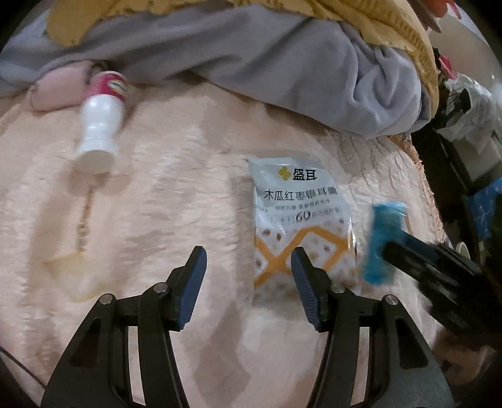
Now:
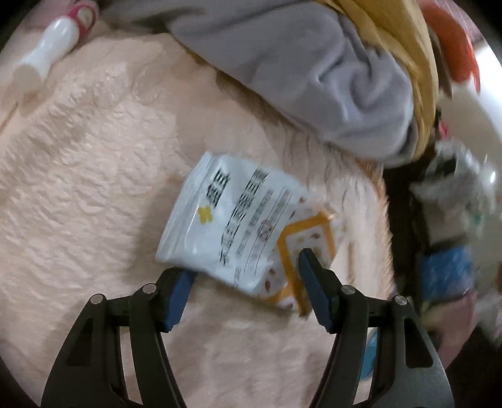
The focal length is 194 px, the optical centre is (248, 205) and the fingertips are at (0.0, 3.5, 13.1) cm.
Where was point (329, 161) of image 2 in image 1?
[371, 149]
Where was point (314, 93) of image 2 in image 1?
[354, 111]
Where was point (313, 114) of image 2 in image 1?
[357, 125]
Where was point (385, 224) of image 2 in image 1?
[425, 182]
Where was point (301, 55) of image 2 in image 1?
[330, 75]
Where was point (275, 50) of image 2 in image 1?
[307, 75]
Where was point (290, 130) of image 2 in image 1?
[336, 135]
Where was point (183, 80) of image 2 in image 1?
[243, 122]
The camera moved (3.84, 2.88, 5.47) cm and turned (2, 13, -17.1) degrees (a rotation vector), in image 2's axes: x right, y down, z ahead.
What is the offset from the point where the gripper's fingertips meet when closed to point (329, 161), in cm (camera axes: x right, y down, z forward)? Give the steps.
Same point in image 1: (371, 149)
Lens distortion: noticeable, but triangulation still works here
Without the rotation = (371, 149) rotated by (-2, -13, 17.1) degrees = (325, 190)
Disparity in y = 190 - 161 = 29 px
Pixels from centre = 190 - 205 = -15 px
Depth = (focal length * move down - pixels from centre * move ahead) / disparity = (194 * 2.88 - (-15) * 5.47) / 29 = (558.72 - (-82.05)) / 29 = 640.77 / 29 = 22.1 cm
Right of the camera ≈ 10.0 cm
Down from the camera ≈ -5.4 cm
From the fingertips = (right, down, depth) - fingertips = (10.0, -5.4, 22.1) - (0.0, 3.5, 13.1) = (10.0, -8.9, 9.0) cm
Is that point where the fingertips would close? no
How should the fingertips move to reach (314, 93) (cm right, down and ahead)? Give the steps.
Same point in image 1: (354, 111)
Lens distortion: too large to triangulate
Estimated depth ≈ 13.1 cm
Right of the camera ≈ 5.3 cm
Down from the camera ≈ -9.0 cm
From the fingertips = (right, down, depth) - fingertips = (5.3, -9.0, 13.1) - (0.0, 3.5, 13.1) = (5.3, -12.5, 0.0) cm
Is that point where the fingertips would close? no
